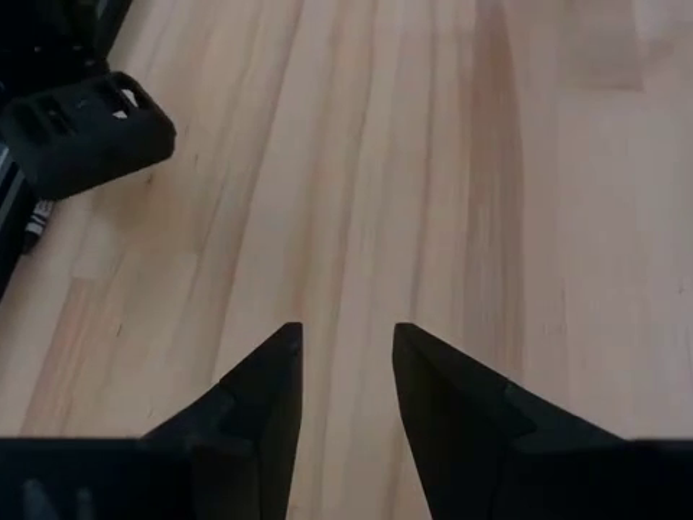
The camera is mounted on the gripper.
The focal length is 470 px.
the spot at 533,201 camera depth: 9.7 in
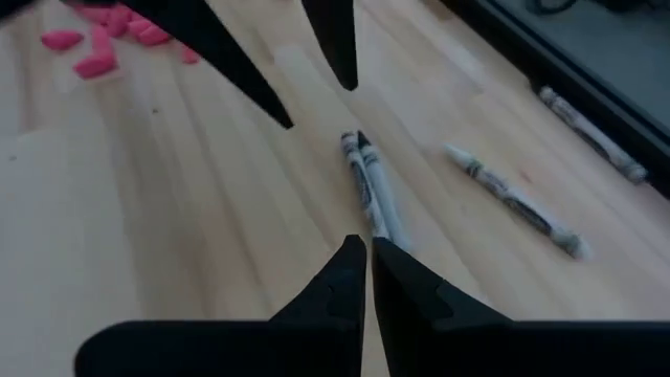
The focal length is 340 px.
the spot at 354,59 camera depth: 5.2 in
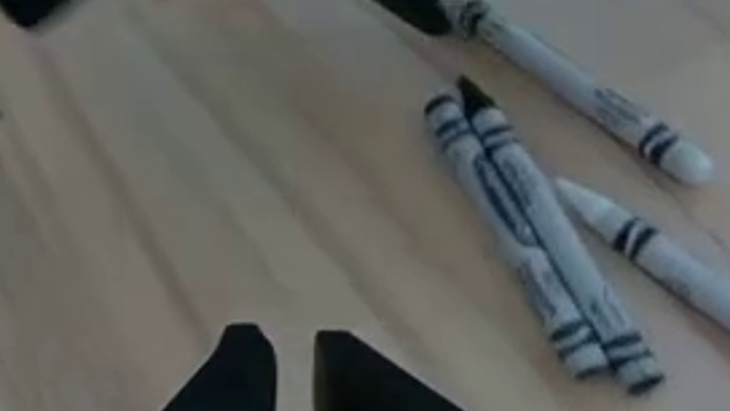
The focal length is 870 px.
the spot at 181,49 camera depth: 10.1 in
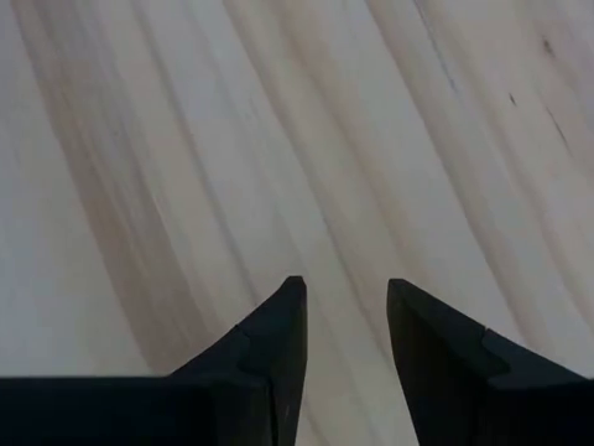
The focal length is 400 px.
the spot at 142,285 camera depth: 6.4 in
